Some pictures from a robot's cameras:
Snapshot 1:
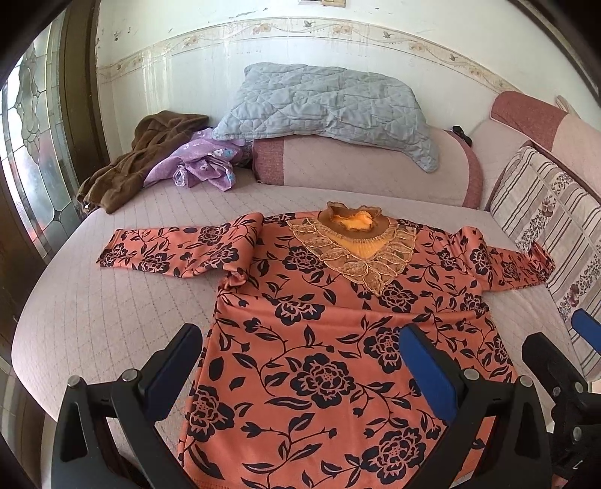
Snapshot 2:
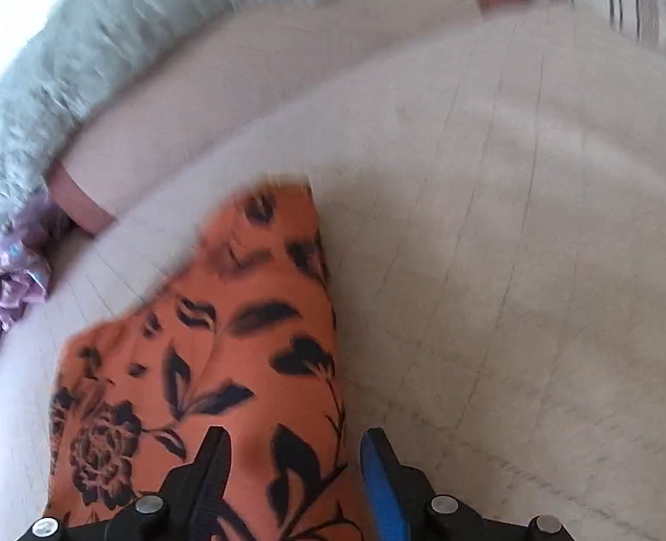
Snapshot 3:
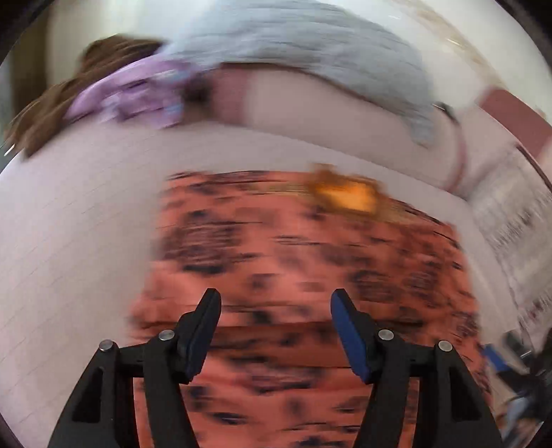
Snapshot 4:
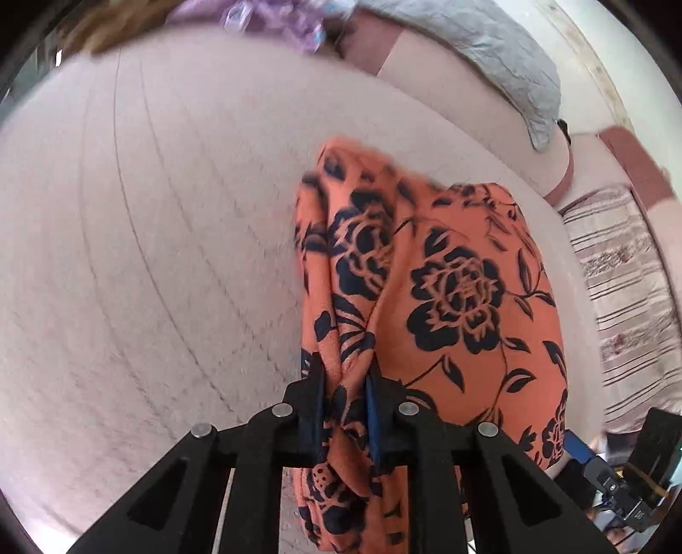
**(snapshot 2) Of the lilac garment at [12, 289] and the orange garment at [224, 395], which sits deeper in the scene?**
Given the lilac garment at [12, 289] and the orange garment at [224, 395], the farther one from the lens is the lilac garment.

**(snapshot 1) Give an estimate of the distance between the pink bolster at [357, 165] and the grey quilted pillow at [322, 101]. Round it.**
As the crow flies, the pink bolster at [357, 165] to the grey quilted pillow at [322, 101] is 0.21 meters.

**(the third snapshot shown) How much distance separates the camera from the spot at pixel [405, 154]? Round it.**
Seen from the camera, the spot at pixel [405, 154] lies at a depth of 0.48 meters.

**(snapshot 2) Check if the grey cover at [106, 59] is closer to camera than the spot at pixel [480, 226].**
no

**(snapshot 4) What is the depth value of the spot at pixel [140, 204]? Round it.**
Looking through the camera, the spot at pixel [140, 204] is about 0.13 meters away.

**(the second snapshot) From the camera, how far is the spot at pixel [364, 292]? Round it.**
The spot at pixel [364, 292] sits 0.21 meters from the camera.

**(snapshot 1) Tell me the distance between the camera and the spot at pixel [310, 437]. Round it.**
Relative to the camera, the spot at pixel [310, 437] sits at a depth of 0.20 meters.

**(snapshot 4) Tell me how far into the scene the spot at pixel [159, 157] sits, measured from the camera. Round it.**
Seen from the camera, the spot at pixel [159, 157] lies at a depth of 0.14 meters.

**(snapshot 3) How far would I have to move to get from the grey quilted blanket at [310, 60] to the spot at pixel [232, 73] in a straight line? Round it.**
The vector from the grey quilted blanket at [310, 60] to the spot at pixel [232, 73] has a length of 0.17 meters.

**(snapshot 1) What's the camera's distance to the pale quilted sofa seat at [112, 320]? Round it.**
The z-distance from the camera to the pale quilted sofa seat at [112, 320] is 0.28 meters.

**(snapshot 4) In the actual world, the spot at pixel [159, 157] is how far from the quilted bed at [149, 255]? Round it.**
The quilted bed at [149, 255] lies at a distance from the spot at pixel [159, 157] of about 0.08 meters.

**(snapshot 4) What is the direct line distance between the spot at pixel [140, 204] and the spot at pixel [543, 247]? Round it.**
Taking depth into account, the spot at pixel [140, 204] and the spot at pixel [543, 247] are 0.61 meters apart.

